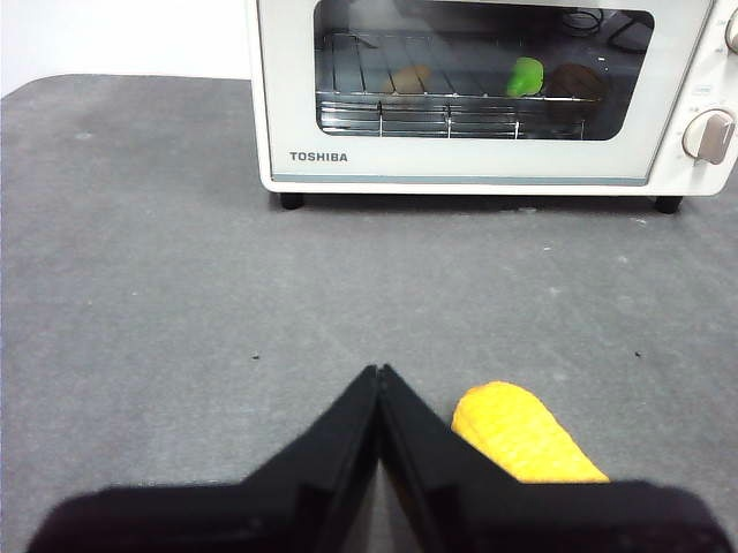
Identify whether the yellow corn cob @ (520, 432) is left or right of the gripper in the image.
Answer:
Right
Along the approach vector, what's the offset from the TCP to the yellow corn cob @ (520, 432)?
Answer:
7.0cm
